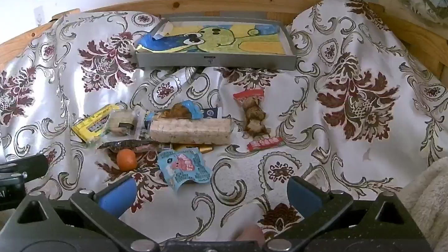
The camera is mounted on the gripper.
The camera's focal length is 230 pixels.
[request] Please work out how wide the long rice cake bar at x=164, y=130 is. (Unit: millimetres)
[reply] About 37 millimetres, judging by the image.
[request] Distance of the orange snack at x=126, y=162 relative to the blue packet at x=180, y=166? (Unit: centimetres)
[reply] They're about 8.9 centimetres apart.
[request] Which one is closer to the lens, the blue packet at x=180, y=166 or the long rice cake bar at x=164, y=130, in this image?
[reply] The blue packet, I think.
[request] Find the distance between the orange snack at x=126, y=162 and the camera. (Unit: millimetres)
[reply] Roughly 333 millimetres.
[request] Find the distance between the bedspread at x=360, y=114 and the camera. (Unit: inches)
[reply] I'd estimate 12.6 inches.
